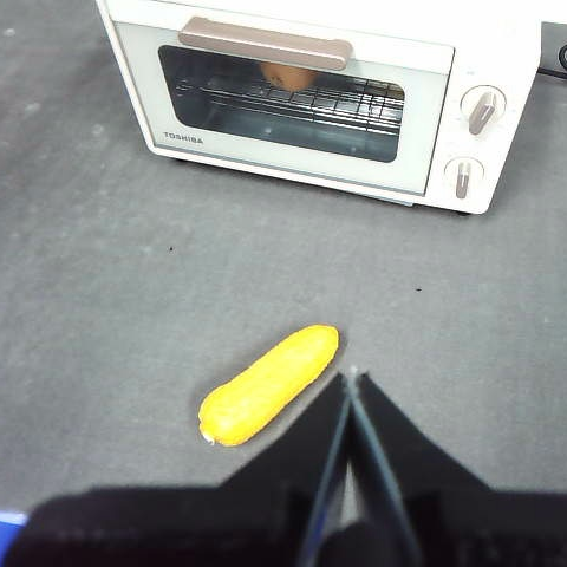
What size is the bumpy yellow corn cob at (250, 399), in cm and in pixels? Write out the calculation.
Real size ≈ 13.2 cm
Edge pixels: (202, 434), (339, 337)
Size in the image = √((339 - 202)² + (434 - 337)²) = 168 px
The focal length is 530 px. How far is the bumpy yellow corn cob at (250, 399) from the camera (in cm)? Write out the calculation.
Depth = focal length × real size / size in the image = 530 × 13.2 / 168 = 41.6 cm
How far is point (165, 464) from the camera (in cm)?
41.0
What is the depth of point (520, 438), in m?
0.44
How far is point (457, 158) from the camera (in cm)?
48.7
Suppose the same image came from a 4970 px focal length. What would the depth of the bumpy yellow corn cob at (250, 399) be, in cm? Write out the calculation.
Depth = focal length × real size / size in the image = 4970 × 13.2 / 168 = 390.5 cm
